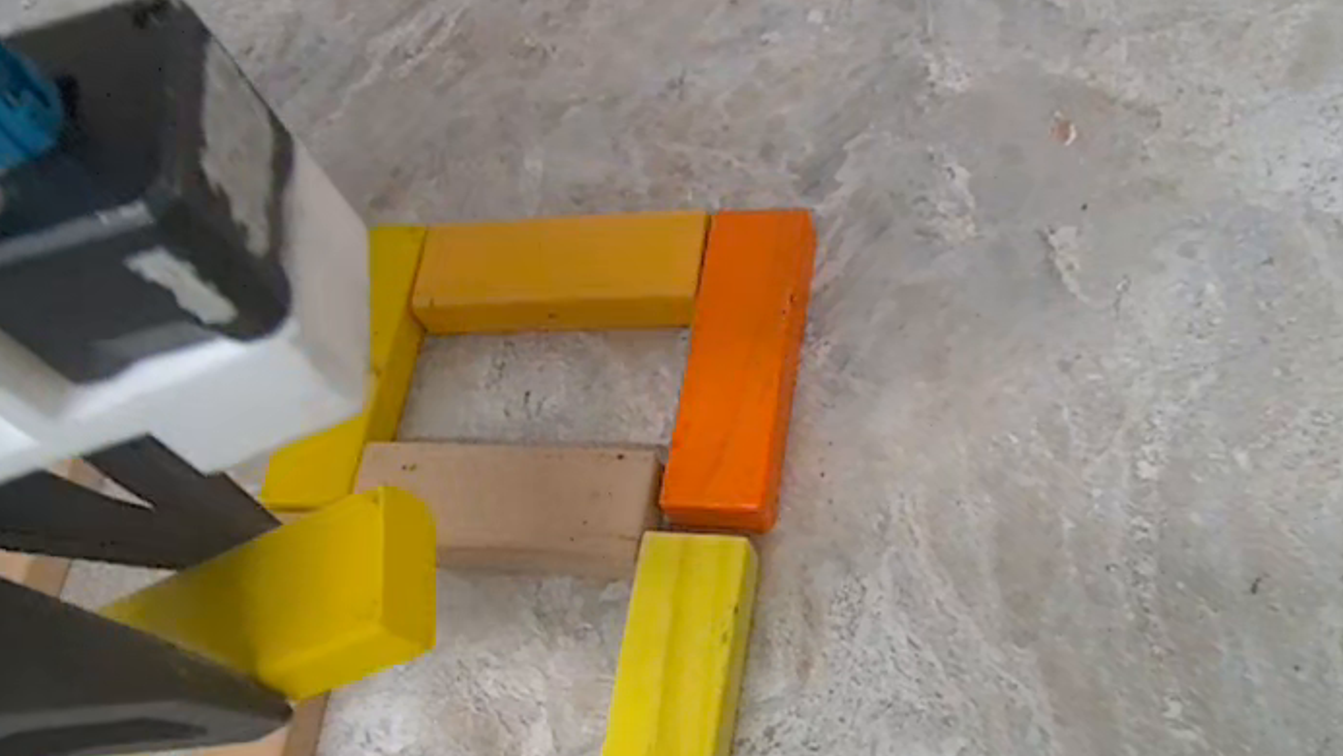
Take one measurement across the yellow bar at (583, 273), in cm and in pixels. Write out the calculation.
True size ≈ 9.0 cm
Edge pixels: (414, 280), (701, 269)
Size in the image = √((701 − 414)² + (280 − 269)²) = 287 px
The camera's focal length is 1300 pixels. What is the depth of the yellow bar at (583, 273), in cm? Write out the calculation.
Distance = focal length × true size / size in the image = 1300 × 9.0 / 287 = 40.8 cm
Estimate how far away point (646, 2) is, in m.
0.439
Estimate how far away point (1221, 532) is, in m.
0.323
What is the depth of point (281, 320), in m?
0.160
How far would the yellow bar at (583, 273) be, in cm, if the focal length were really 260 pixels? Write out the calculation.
Distance = focal length × true size / size in the image = 260 × 9.0 / 287 = 8.2 cm
